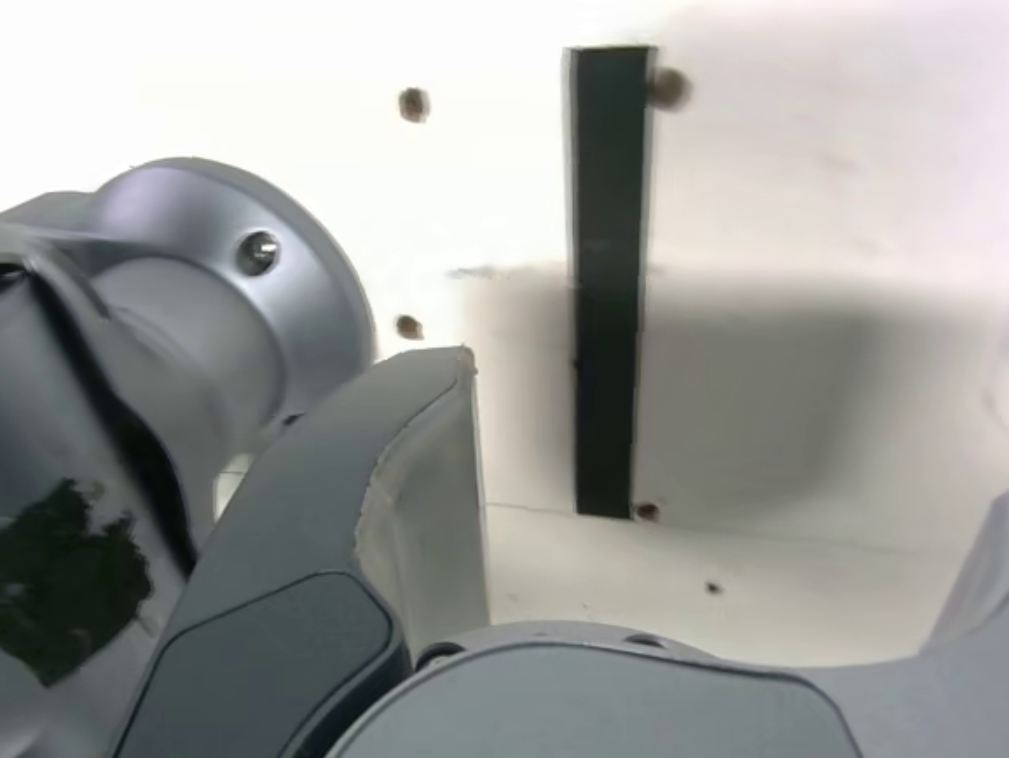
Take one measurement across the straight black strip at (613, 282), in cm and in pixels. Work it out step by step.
Actual span ≈ 1.9 cm
Edges: (574, 281), (644, 283)
Apparent span = sqrt((644 - 574)^2 + (283 - 281)^2) = 70 px
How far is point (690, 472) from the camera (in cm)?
22.3
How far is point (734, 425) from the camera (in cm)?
20.8
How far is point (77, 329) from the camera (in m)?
0.146
